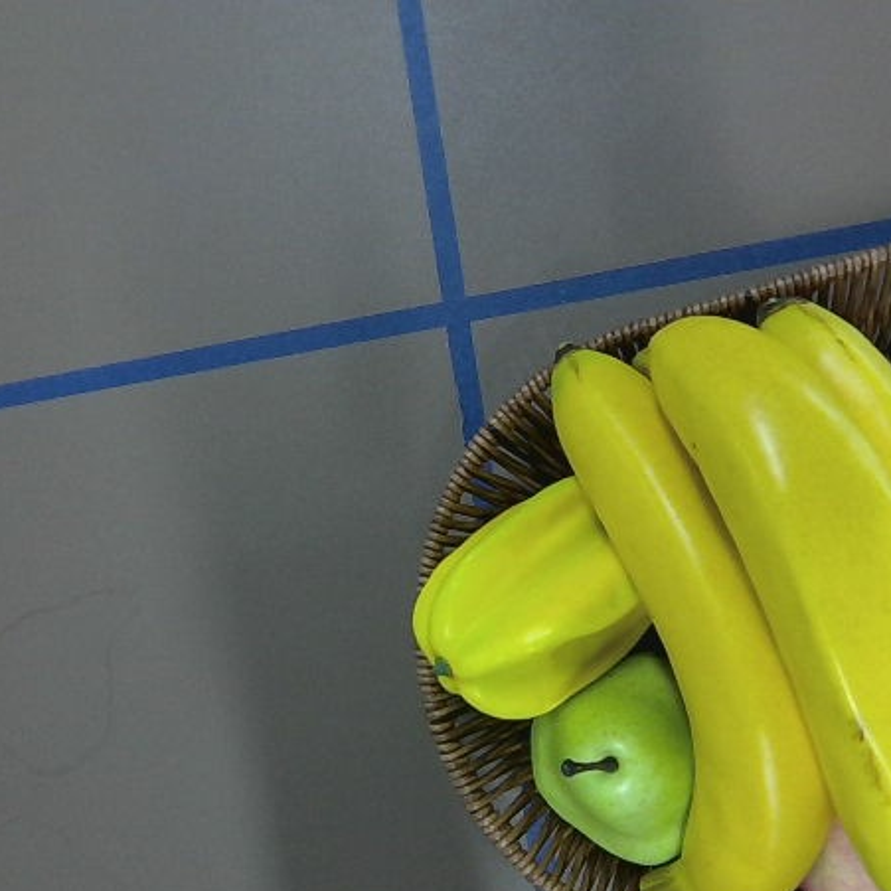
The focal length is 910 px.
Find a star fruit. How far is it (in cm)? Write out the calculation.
Pixel: (526, 601)
Edges: (433, 666), (617, 558)
Apparent size = √((617 - 433)² + (666 - 558)²) = 213 px
True size ≈ 6.9 cm
Distance from the camera = focal length · true size / apparent size = 910 · 6.9 / 213 = 29.5 cm
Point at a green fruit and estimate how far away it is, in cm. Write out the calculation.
Pixel: (615, 755)
Edges: (589, 686), (649, 866)
Apparent size = √((649 - 589)² + (866 - 686)²) = 190 px
True size ≈ 6.3 cm
Distance from the camera = focal length · true size / apparent size = 910 · 6.3 / 190 = 30.2 cm
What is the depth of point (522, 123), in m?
0.375
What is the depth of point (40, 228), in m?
0.395
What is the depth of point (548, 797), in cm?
32.2
